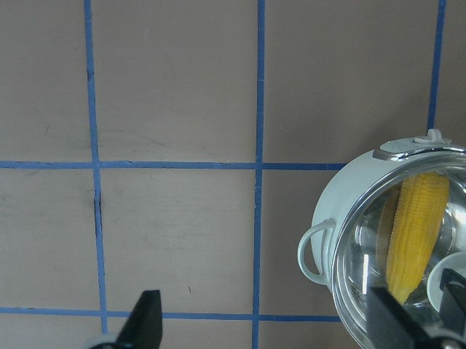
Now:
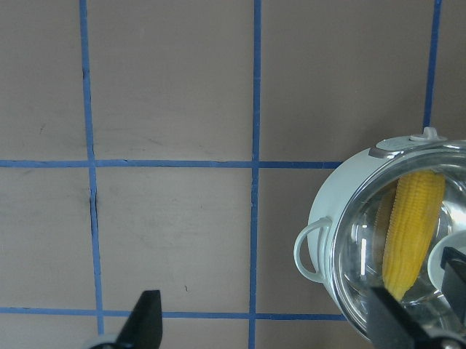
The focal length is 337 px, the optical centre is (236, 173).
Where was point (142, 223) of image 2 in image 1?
[146, 224]
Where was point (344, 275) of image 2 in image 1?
[347, 277]
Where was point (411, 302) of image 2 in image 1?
[415, 305]
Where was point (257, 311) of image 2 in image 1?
[260, 312]
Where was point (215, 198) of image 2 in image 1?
[219, 200]
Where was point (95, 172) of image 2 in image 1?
[100, 174]
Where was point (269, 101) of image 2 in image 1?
[272, 103]
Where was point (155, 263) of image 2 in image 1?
[159, 264]
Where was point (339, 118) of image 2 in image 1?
[343, 119]
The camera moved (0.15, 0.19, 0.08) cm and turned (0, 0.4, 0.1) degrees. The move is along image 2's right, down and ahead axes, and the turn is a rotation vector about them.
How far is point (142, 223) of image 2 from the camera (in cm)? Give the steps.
In image 1: (146, 224)
Lens distortion: small
With the camera's turn undone = (146, 224) rotated by (0, -0.4, -0.1) degrees = (144, 224)
Shift in x = 144 - 142 = 2 px, too small to triangulate
Estimated depth: about 50.8 cm
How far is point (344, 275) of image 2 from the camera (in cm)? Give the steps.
In image 1: (347, 277)
Lens distortion: small
With the camera's turn undone = (347, 277) rotated by (0, -0.4, -0.1) degrees = (345, 277)
Shift in y = 277 - 275 = 2 px, too small to triangulate
Estimated depth: about 37.8 cm
